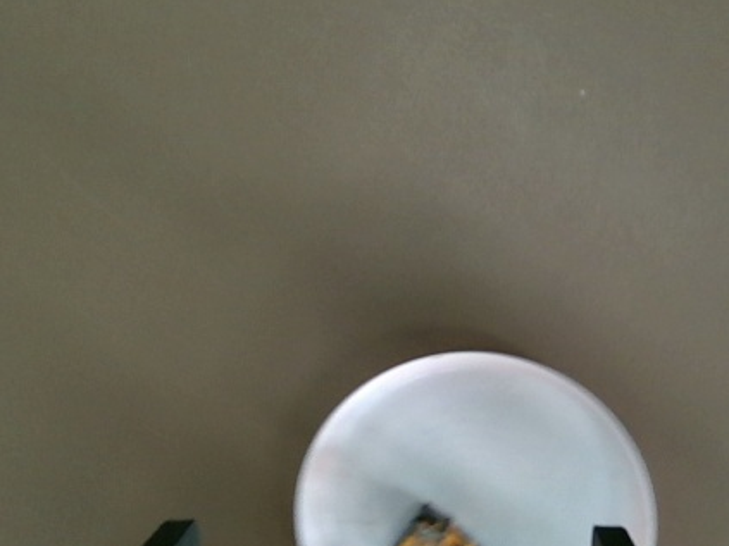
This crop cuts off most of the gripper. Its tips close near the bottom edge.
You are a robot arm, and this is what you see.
### Checking alignment with the plate located at (493, 415): does the arm go left or right?
Right.

### The plate located at (493, 415) is how far from the camera? Round it.
Around 35 cm.

